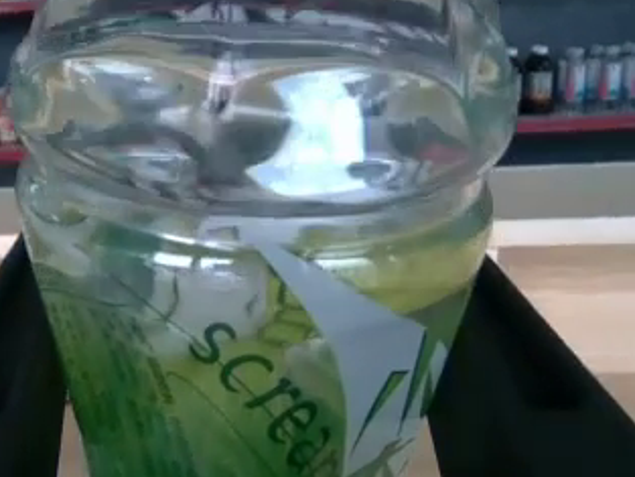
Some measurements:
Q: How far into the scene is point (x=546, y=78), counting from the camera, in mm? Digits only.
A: 1999
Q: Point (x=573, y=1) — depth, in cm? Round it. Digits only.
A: 211
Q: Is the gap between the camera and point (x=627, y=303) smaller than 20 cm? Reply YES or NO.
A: NO
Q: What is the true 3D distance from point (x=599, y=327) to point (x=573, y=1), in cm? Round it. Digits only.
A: 177
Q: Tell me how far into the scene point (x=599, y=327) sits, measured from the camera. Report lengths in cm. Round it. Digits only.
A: 60
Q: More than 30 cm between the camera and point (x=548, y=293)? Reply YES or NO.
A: YES
